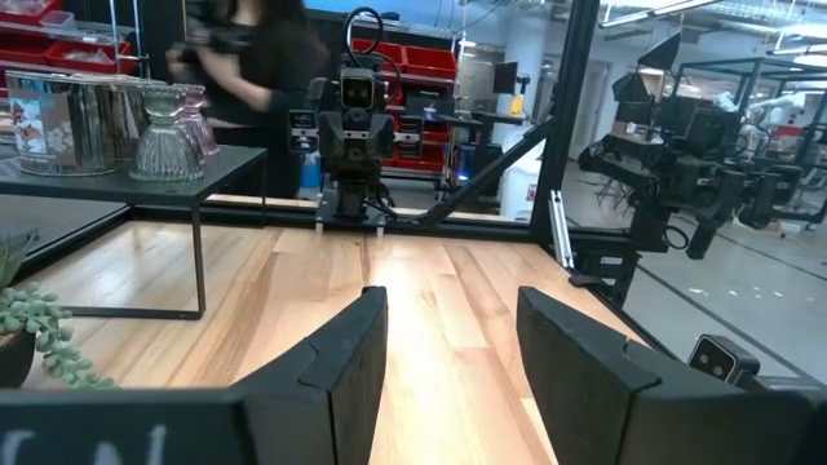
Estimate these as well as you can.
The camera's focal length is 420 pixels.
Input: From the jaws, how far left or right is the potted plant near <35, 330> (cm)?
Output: 29.1 left
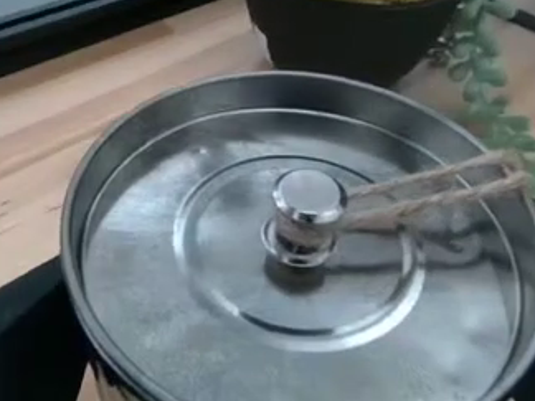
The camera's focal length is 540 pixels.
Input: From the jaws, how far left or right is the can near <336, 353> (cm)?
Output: 0.4 right
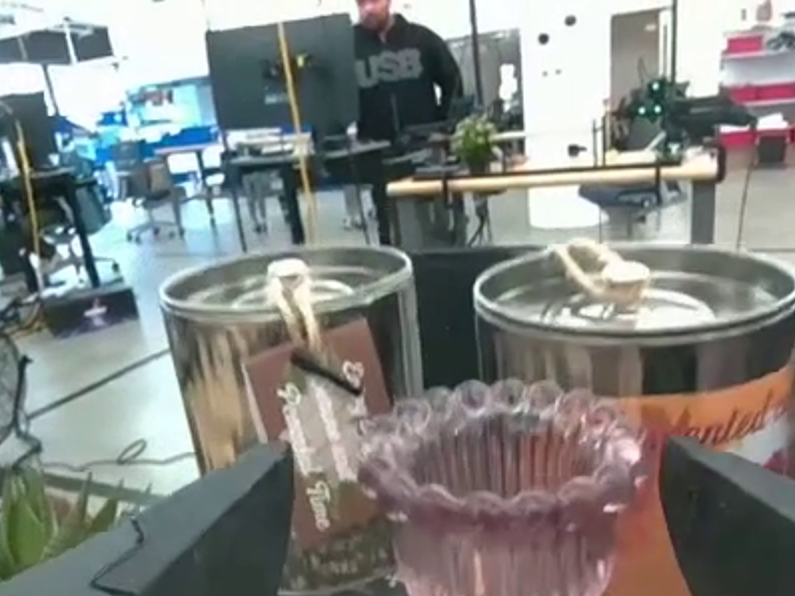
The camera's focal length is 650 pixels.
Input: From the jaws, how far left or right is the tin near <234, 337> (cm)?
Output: 5.9 left
